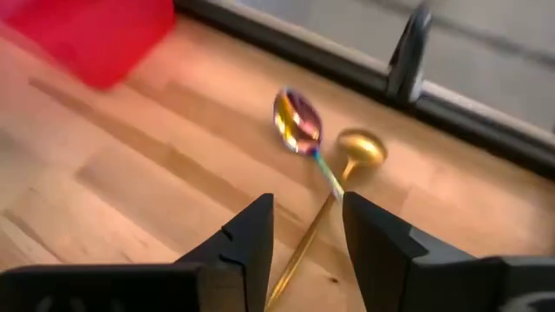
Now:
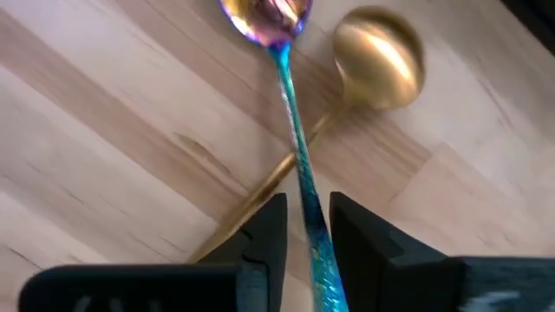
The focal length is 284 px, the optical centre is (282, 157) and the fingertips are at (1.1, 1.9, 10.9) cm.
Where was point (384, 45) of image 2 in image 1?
[361, 141]
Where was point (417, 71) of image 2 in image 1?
[382, 150]
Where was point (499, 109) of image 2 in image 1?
[435, 164]
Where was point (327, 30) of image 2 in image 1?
[333, 140]
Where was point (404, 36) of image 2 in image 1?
[370, 137]
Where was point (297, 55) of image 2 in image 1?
[322, 153]
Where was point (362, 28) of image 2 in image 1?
[349, 136]
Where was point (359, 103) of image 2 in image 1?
[358, 169]
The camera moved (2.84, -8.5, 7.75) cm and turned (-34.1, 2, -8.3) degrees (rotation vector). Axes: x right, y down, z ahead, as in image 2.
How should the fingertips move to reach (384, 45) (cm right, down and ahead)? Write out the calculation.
In image 1: (361, 141)
Lens distortion: small
Without the rotation = (361, 141) rotated by (34.1, -2, 8.3) degrees = (384, -42)
Shift in y = -42 - 45 = -87 px
Pixels from centre = -42 - 157 = -199 px
Depth = (focal length × move down - pixels from centre × move ahead) / shift = (284 × (-8.5) - (-199) × 7.75) / (-87) = (-2414 - (-1542.25)) / (-87) = -871.75 / (-87) = 10.0 cm
Right of the camera = (x - centre x) × depth / focal length = (384 - 282) × 10.0 / 284 = 3.6 cm
Down from the camera = (y - centre y) × depth / focal length = (45 - 157) × 10.0 / 284 = -3.9 cm
From the fingertips = (right, down, depth) - fingertips = (3.6, -3.9, 10.0) - (1.1, 1.9, 10.9) = (2.5, -5.8, -0.9) cm
If I closed now, would that point be between the fingertips? no
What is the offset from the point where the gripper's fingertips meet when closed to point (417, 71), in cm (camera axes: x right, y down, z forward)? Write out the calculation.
In image 1: (382, 150)
Lens distortion: small
Without the rotation = (382, 150) rotated by (34.1, -2, 8.3) degrees = (404, -24)
Shift in y = -24 - 71 = -95 px
Pixels from centre = -24 - 157 = -181 px
Depth = (focal length × move down - pixels from centre × move ahead) / shift = (284 × (-8.5) - (-181) × 7.75) / (-95) = (-2414 - (-1402.75)) / (-95) = -1011.25 / (-95) = 10.6 cm
Right of the camera = (x - centre x) × depth / focal length = (417 - 282) × 10.6 / 284 = 5.0 cm
Down from the camera = (y - centre y) × depth / focal length = (71 - 157) × 10.6 / 284 = -3.2 cm
From the fingertips = (right, down, depth) - fingertips = (5.0, -3.2, 10.6) - (1.1, 1.9, 10.9) = (3.9, -5.1, -0.3) cm
If I closed now, would that point be between the fingertips? no
